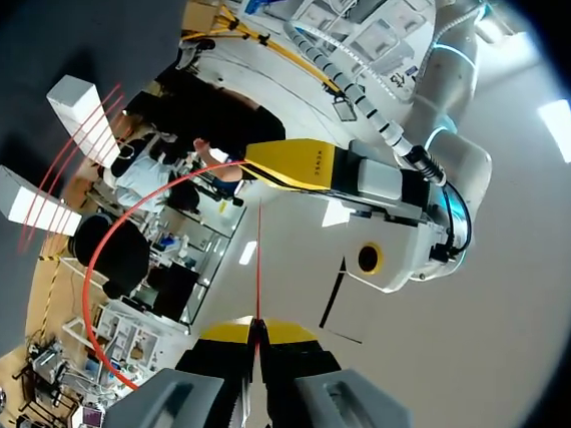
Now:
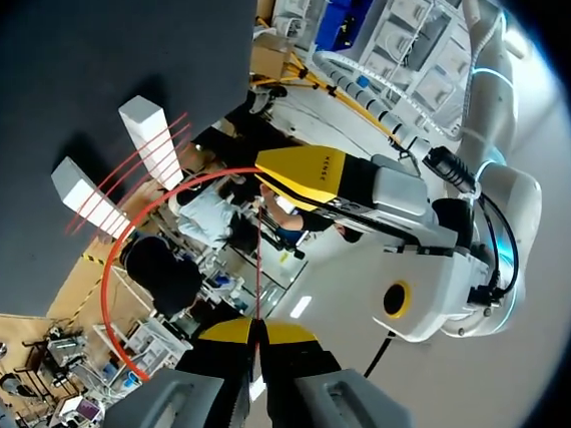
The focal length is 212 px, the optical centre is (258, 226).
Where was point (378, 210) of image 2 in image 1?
[361, 198]
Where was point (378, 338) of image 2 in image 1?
[330, 273]
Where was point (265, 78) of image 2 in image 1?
[193, 33]
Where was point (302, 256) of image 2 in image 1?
[240, 203]
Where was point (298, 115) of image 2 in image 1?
[226, 66]
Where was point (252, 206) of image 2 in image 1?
[186, 163]
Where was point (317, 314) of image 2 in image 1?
[265, 258]
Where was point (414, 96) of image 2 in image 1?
[352, 46]
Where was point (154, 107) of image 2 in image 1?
[86, 85]
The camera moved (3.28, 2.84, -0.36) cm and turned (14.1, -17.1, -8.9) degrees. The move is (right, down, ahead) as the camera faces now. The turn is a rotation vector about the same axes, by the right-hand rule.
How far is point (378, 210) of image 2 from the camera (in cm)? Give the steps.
In image 1: (361, 198)
Lens distortion: too large to triangulate
Depth ≈ 9.5 cm
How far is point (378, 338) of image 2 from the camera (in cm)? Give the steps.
In image 1: (330, 273)
Lens distortion: too large to triangulate
Depth ≈ 164.5 cm
